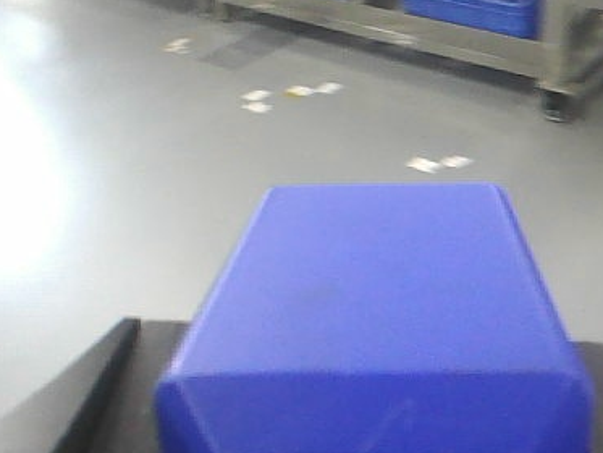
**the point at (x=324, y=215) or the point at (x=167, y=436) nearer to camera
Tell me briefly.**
The point at (x=167, y=436), by the look of it.

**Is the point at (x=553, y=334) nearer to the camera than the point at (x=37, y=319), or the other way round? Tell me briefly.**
The point at (x=553, y=334) is in front.

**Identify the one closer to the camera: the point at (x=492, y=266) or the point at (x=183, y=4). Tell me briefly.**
That's the point at (x=492, y=266).

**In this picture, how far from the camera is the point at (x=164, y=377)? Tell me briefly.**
Its depth is about 8.4 cm.

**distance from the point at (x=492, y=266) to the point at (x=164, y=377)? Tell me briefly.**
approx 4.3 cm

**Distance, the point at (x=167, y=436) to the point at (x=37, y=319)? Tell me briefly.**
The distance is about 165.3 cm.

